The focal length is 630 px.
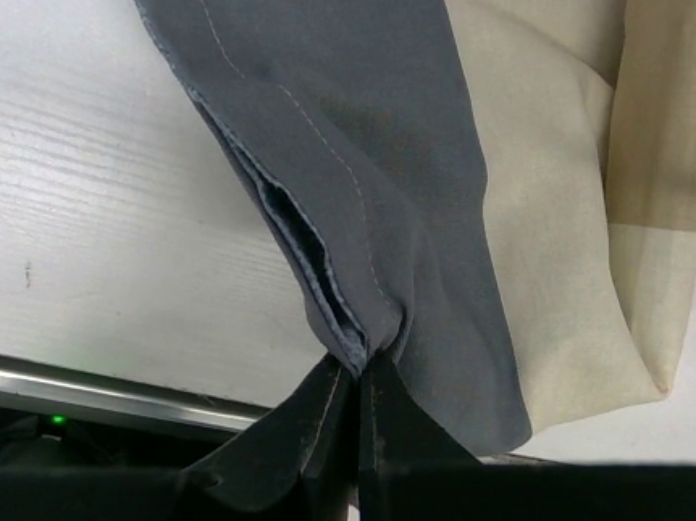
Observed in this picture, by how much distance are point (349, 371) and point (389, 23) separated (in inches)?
5.29

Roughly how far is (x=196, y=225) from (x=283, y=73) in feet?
0.207

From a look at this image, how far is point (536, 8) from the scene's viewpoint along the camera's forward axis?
0.735 ft

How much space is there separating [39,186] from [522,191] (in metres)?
0.169

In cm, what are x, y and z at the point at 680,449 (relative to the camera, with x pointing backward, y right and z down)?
(-31.4, 17.4, 9.9)

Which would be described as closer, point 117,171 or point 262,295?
point 117,171

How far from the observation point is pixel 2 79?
207 mm

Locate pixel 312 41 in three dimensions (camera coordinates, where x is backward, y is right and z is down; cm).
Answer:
(-21.0, -1.1, -7.2)

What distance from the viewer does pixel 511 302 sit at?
0.745ft

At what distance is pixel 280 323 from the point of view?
0.251 metres

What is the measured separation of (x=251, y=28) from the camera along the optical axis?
0.206 metres

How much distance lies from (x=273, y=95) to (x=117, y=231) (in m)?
0.075

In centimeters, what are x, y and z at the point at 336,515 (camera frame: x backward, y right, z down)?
(-10.7, -0.2, 4.4)

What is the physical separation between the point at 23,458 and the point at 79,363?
3.9 cm

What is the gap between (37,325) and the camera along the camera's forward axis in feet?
0.770

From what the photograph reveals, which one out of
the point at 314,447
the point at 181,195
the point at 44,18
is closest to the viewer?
the point at 314,447

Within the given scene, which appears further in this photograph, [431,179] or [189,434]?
[189,434]

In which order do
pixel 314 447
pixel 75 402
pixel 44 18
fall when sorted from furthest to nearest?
pixel 75 402
pixel 44 18
pixel 314 447

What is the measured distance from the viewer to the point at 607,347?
22.9 centimetres

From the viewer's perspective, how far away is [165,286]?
0.238 m

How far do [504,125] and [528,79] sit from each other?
18 millimetres

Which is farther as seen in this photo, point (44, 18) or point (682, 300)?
point (682, 300)

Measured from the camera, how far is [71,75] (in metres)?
0.209
